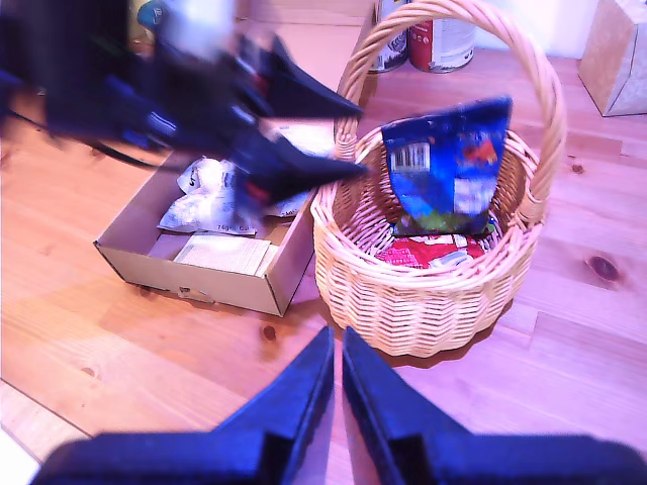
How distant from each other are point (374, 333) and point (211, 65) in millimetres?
237

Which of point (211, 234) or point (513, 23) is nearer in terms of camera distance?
point (513, 23)

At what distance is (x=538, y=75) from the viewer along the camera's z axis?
26.8 centimetres

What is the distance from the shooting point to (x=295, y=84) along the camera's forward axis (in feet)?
1.059

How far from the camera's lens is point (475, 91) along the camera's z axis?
65.6 centimetres

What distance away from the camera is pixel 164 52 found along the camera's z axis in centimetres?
23.7

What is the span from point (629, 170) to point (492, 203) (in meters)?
0.186

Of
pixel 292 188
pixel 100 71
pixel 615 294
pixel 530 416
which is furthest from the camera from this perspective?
pixel 615 294

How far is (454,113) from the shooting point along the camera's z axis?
35.1 cm

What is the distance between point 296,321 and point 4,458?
0.278 metres

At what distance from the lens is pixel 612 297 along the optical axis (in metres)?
0.421

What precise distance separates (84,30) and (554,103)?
258 millimetres

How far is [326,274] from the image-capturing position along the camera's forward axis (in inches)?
14.89

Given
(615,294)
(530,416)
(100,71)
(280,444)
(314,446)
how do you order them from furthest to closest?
(615,294)
(530,416)
(100,71)
(314,446)
(280,444)

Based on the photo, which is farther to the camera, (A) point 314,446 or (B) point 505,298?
(B) point 505,298

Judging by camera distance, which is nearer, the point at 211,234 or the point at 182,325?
the point at 182,325

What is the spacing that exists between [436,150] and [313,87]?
117mm

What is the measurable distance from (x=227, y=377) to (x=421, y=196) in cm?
24.3

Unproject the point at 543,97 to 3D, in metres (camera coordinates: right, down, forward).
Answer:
(0.126, -0.088, 0.273)

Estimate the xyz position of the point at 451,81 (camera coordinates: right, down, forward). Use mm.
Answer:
(180, -243, 681)

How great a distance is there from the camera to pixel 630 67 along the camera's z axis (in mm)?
530

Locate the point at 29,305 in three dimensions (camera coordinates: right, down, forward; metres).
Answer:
(-0.332, 0.067, 0.507)

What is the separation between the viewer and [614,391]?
368mm
